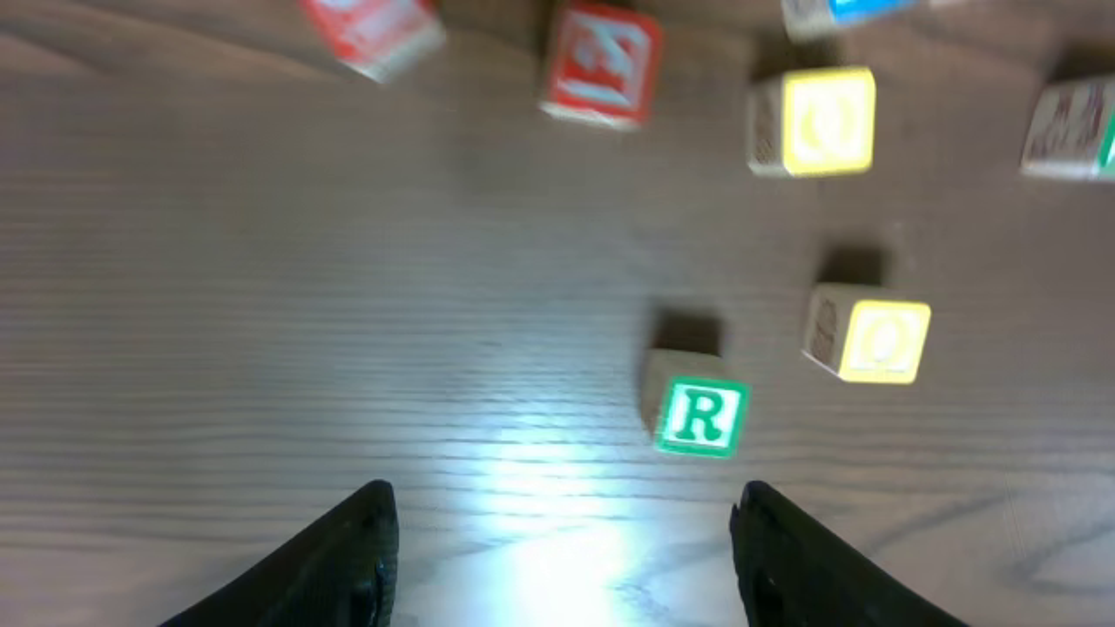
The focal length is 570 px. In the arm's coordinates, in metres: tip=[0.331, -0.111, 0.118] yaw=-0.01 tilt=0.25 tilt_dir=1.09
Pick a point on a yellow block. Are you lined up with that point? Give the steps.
Yellow block: pixel (830, 94)
Where the gripper would land: (521, 325)
Gap right in the image ≈ 0.096 m
Gap up in the image ≈ 0.082 m
Image right, in the arm's axes = (cos(yaw), sin(yaw)) = (cos(-0.01), sin(-0.01)) = (1.000, -0.010)
Image up, in the arm's axes = (-sin(yaw), cos(yaw)) = (0.010, 1.000)
Move = gap right × image right + gap up × image up = 0.096 × (1.000, -0.010) + 0.082 × (0.010, 1.000) = (0.097, 0.081) m
Goal = tip + move = (0.331, -0.111) + (0.097, 0.081) = (0.428, -0.030) m
Distance to move = √(0.097² + 0.081²) = 0.126 m
Lined up (within 0.02 m)? 0.126 ≥ 0.02, so no
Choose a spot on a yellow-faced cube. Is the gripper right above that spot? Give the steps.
Yellow-faced cube: pixel (864, 328)
Where the gripper would land: (521, 325)
Gap right in the image ≈ 0.120 m
Gap up in the image ≈ 0.005 m
Image right, in the arm's axes = (cos(yaw), sin(yaw)) = (cos(-0.01), sin(-0.01)) = (1.000, -0.010)
Image up, in the arm's axes = (-sin(yaw), cos(yaw)) = (0.010, 1.000)
Move = gap right × image right + gap up × image up = 0.120 × (1.000, -0.010) + 0.005 × (0.010, 1.000) = (0.120, 0.004) m
Goal = tip + move = (0.331, -0.111) + (0.120, 0.004) = (0.451, -0.107) m
Distance to move = √(0.120² + 0.004²) = 0.120 m
Lined up (within 0.02 m)? 0.120 ≥ 0.02, so no
